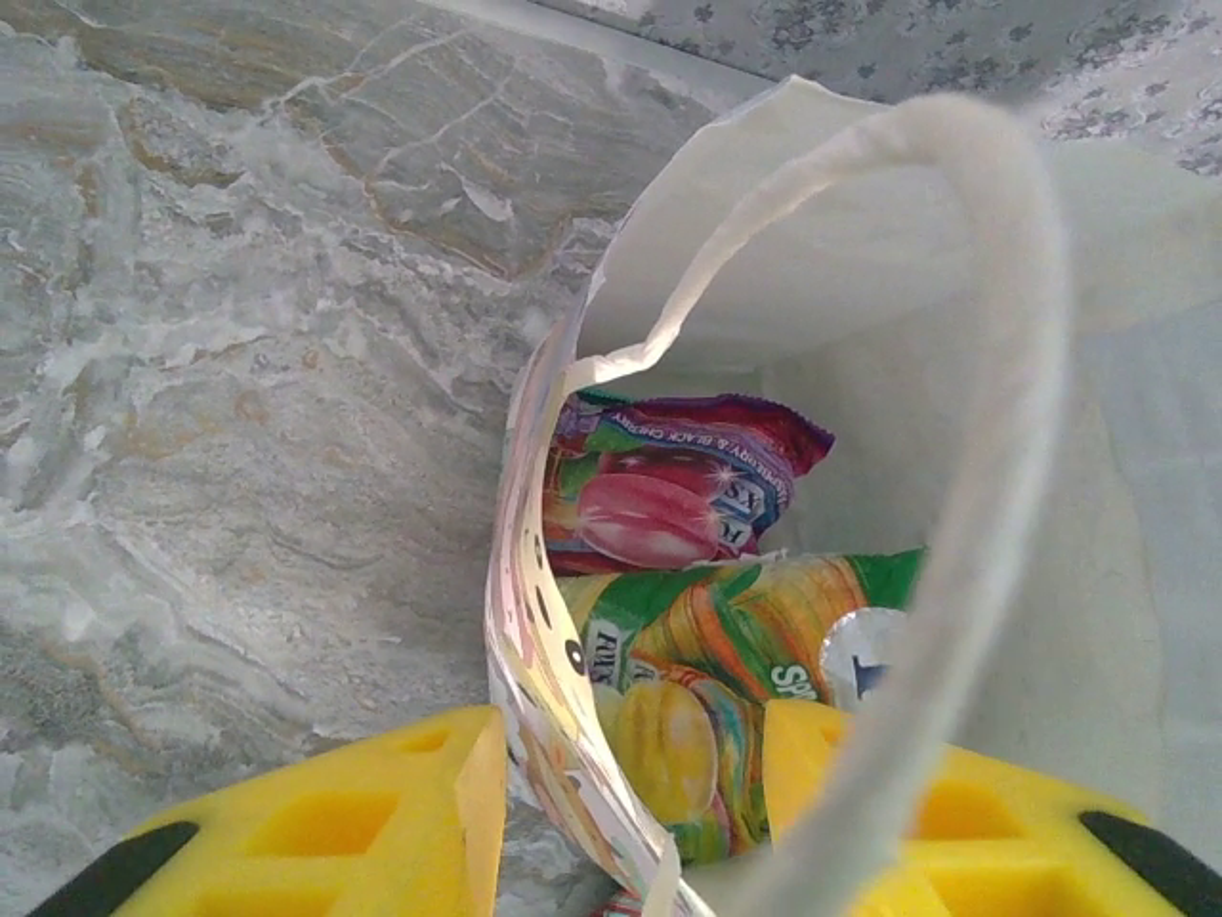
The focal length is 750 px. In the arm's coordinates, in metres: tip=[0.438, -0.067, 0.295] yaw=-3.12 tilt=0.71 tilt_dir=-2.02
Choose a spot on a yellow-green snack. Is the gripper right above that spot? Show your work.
Yellow-green snack: pixel (747, 650)
Going straight down, the gripper lands at: (412, 629)
Error right in the image ≈ 0.079 m
Error up in the image ≈ 0.001 m
Image right, in the arm's axes = (cos(yaw), sin(yaw)) = (cos(-3.12), sin(-3.12)) = (-1.000, -0.022)
Image up, in the arm's axes = (-sin(yaw), cos(yaw)) = (0.022, -1.000)
Move = error right · image right + error up · image up = 0.079 · (-1.000, -0.022) + 0.001 · (0.022, -1.000) = (-0.079, -0.003) m
Goal = tip + move = (0.438, -0.067) + (-0.079, -0.003) = (0.359, -0.070) m
Length of the move = √((-0.079)² + (-0.003)²) = 0.079 m
Lined up (within 0.02 m)? 0.079 ≥ 0.02, so no
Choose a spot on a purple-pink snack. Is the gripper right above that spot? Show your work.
Purple-pink snack: pixel (669, 488)
Going straight down, the gripper lands at: (412, 629)
Error right in the image ≈ 0.072 m
Error up in the image ≈ 0.054 m
Image right, in the arm's axes = (cos(yaw), sin(yaw)) = (cos(-3.12), sin(-3.12)) = (-1.000, -0.022)
Image up, in the arm's axes = (-sin(yaw), cos(yaw)) = (0.022, -1.000)
Move = error right · image right + error up · image up = 0.072 · (-1.000, -0.022) + 0.054 · (0.022, -1.000) = (-0.071, -0.056) m
Goal = tip + move = (0.438, -0.067) + (-0.071, -0.056) = (0.367, -0.123) m
Length of the move = √((-0.071)² + (-0.056)²) = 0.090 m
Lined up (within 0.02 m)? 0.090 ≥ 0.02, so no
